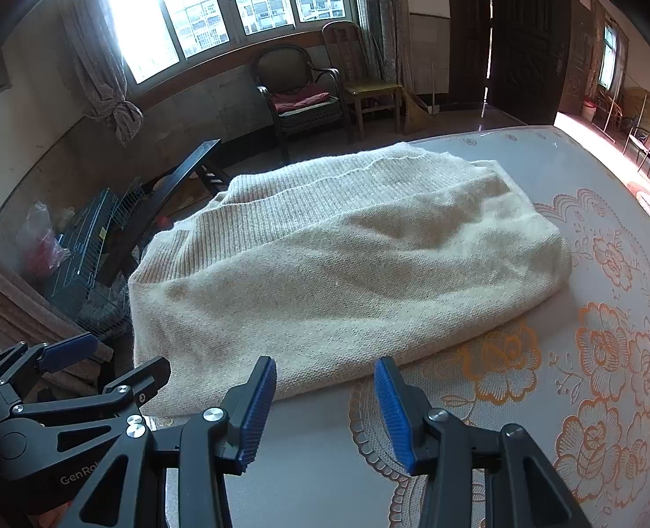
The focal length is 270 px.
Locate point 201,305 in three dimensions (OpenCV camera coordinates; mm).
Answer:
(-114, 37, 228)

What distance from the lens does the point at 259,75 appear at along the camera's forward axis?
5.271ft

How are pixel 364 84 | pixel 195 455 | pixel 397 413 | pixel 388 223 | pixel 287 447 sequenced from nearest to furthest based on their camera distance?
pixel 195 455
pixel 397 413
pixel 287 447
pixel 388 223
pixel 364 84

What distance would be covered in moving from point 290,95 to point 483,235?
1.973m

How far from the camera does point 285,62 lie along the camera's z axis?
160.9 cm

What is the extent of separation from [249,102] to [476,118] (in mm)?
2139

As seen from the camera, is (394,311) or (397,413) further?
(394,311)

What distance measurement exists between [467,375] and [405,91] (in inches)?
101.64

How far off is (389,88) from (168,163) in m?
1.839

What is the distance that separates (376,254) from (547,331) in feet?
0.609

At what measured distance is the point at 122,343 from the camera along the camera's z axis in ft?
3.768

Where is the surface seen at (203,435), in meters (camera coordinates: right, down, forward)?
(-0.036, 0.050, 0.062)

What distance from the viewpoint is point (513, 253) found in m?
0.208

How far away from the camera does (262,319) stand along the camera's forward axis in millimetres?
221

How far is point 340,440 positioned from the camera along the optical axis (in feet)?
0.558

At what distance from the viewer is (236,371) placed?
0.634ft

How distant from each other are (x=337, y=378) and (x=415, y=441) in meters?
0.124

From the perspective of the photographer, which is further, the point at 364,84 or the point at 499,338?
the point at 364,84

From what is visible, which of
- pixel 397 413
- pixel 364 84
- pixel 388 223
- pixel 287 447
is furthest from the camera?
pixel 364 84

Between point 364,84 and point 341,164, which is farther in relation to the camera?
point 364,84

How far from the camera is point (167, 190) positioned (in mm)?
1116

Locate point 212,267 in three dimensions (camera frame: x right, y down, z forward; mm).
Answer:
(-106, 2, 240)

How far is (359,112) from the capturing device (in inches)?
69.13
